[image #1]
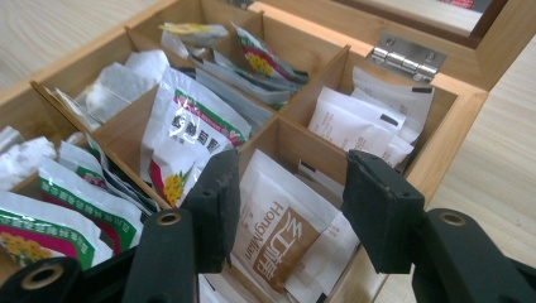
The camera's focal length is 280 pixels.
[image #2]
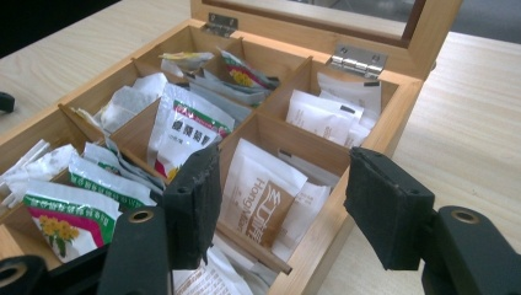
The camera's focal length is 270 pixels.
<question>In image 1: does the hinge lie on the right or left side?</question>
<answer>right</answer>
